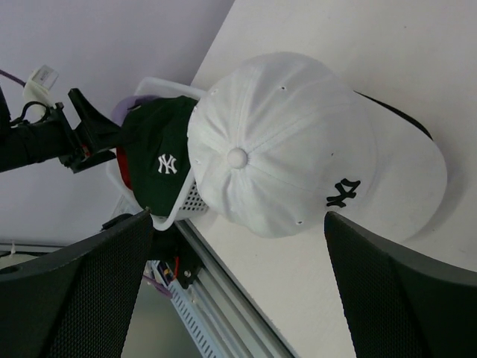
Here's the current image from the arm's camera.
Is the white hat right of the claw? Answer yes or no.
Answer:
yes
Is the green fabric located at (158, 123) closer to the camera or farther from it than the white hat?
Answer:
farther
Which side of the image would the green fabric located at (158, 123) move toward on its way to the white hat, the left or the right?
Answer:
right
